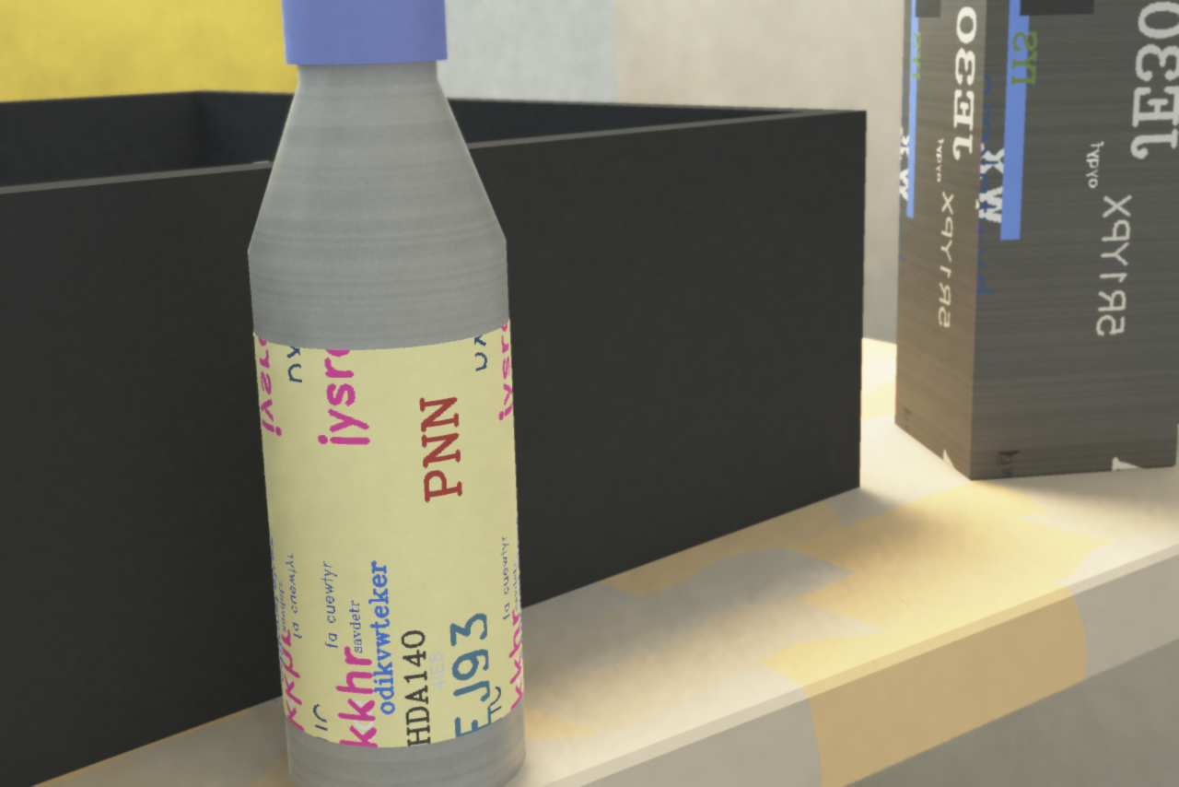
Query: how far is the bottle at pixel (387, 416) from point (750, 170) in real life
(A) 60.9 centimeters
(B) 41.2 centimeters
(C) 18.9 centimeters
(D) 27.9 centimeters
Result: (C) 18.9 centimeters
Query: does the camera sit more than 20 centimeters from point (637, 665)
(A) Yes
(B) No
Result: (A) Yes
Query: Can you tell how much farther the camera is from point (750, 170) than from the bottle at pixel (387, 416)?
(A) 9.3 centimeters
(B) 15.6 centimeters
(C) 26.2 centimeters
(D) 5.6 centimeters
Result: (B) 15.6 centimeters
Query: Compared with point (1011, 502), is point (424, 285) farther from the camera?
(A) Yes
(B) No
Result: (B) No
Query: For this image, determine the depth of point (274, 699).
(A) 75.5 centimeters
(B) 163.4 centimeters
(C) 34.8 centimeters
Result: (C) 34.8 centimeters
